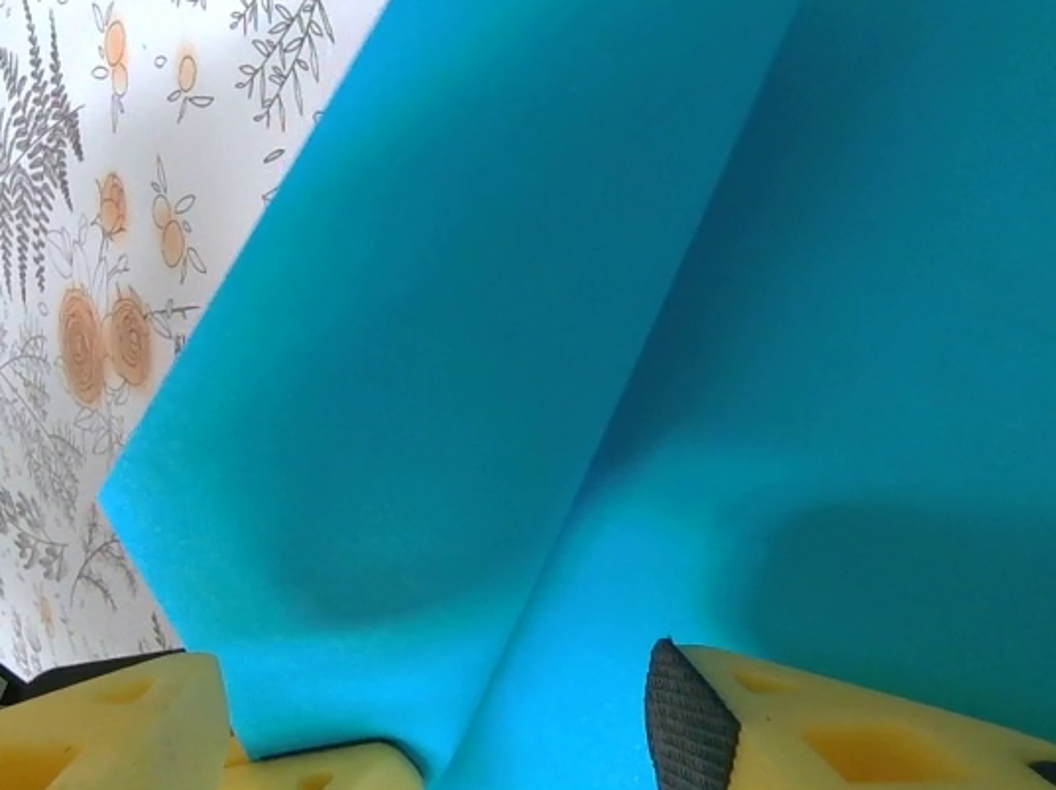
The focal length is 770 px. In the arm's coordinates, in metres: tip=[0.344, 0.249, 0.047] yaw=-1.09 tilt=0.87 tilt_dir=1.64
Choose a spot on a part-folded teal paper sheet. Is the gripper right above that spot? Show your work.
Part-folded teal paper sheet: at (756, 311)
Where the gripper would land: (593, 609)
Offset right in the picture ≈ 0.024 m
Offset up in the picture ≈ 0.044 m
Picture right, in the arm's axes = (cos(yaw), sin(yaw)) = (cos(-1.09), sin(-1.09)) = (0.462, -0.887)
Picture up, in the arm's axes = (-sin(yaw), cos(yaw)) = (0.887, 0.462)
Move = offset right × picture right + offset up × picture up = 0.024 × (0.462, -0.887) + 0.044 × (0.887, 0.462) = (0.050, -0.001) m
Goal = tip + move = (0.344, 0.249) + (0.050, -0.001) = (0.394, 0.248) m
Length of the move = √(0.050² + (-0.001)²) = 0.050 m
Lined up (within 0.02 m)? 0.050 ≥ 0.02, so no
